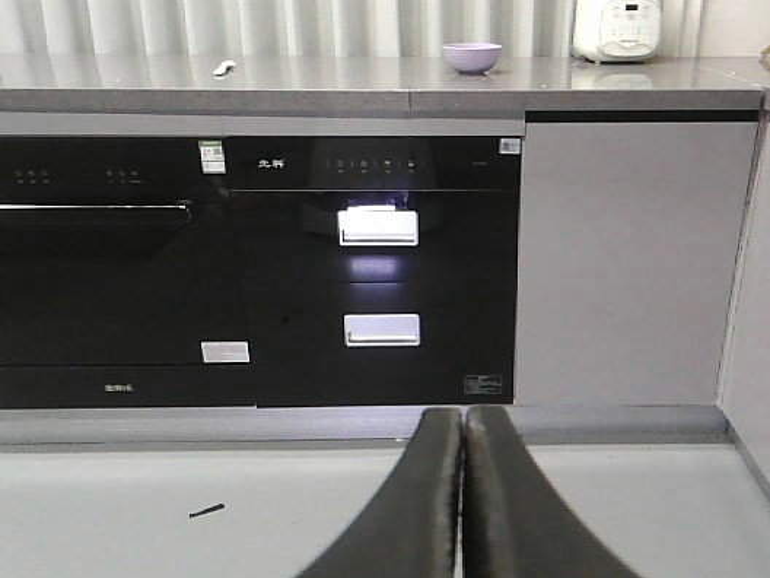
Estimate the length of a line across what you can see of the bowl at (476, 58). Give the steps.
Real size ≈ 11.3 cm
Endpoints: (445, 58), (498, 58)
Size in pixels = 498 - 445 = 53 px
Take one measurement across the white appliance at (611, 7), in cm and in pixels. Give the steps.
Real size ≈ 20.4 cm
Endpoints: (576, 7), (661, 7)
Size in pixels = 661 - 576 = 85 px
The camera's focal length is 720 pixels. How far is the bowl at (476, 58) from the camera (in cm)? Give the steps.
Distance from the camera = focal length × real size / size in pixels = 720 × 11.3 / 53 = 153.5 cm
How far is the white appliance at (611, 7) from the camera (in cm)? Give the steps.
Distance from the camera = focal length × real size / size in pixels = 720 × 20.4 / 85 = 172.8 cm
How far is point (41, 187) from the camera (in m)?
1.432
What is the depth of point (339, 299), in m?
1.549
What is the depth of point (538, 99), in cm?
137.8
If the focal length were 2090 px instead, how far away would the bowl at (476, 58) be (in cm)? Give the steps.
Distance from the camera = focal length × real size / size in pixels = 2090 × 11.3 / 53 = 445.6 cm
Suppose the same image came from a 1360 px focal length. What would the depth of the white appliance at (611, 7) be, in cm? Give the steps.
Distance from the camera = focal length × real size / size in pixels = 1360 × 20.4 / 85 = 326.4 cm
